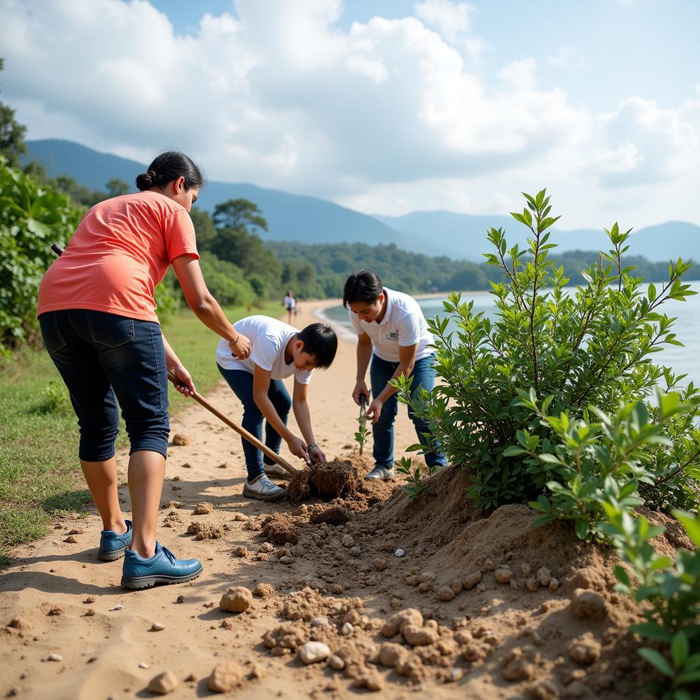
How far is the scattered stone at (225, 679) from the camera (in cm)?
188.4
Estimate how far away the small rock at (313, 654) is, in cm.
202.3
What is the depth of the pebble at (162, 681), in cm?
187.9
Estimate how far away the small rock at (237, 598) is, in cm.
238.9
